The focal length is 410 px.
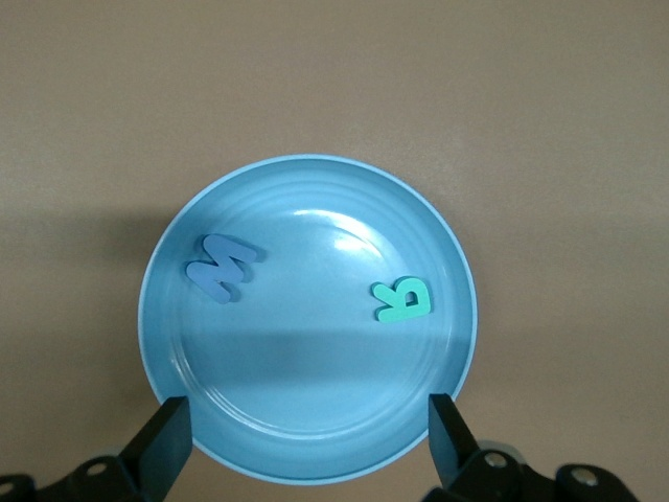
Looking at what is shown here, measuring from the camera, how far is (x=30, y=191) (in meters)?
0.24

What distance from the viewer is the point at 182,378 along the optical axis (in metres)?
0.24

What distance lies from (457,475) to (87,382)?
9.41 inches

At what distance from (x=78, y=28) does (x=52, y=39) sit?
0.02m

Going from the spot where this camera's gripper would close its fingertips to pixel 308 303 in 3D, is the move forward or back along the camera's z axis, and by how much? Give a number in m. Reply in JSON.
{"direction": "forward", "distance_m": 0.091}

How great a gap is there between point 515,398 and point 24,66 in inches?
14.63

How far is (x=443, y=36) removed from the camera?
25.1 centimetres

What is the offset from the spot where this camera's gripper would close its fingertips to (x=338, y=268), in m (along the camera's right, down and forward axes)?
(0.012, -0.050, 0.091)

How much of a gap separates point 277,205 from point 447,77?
0.440 ft

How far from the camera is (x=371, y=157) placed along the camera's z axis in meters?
0.25

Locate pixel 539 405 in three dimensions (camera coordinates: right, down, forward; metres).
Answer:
(0.141, 0.106, 0.278)

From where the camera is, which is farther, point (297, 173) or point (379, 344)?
point (379, 344)

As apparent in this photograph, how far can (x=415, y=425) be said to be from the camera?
0.25 m

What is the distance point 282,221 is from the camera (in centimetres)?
24.8

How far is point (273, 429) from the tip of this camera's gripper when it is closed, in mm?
113

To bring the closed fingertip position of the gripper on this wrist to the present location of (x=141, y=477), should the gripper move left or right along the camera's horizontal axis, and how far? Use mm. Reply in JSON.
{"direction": "left", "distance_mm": 44}

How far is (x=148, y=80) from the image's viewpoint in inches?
9.43

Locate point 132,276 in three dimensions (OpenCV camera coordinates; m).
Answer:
(-0.126, 0.015, 0.248)

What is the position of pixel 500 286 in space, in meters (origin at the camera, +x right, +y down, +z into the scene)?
(0.109, 0.022, 0.268)

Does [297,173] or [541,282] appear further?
[541,282]

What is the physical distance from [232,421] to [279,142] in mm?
177

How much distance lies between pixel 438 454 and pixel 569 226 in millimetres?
200

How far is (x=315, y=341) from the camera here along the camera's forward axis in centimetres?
25.7

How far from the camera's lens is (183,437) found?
0.14 metres
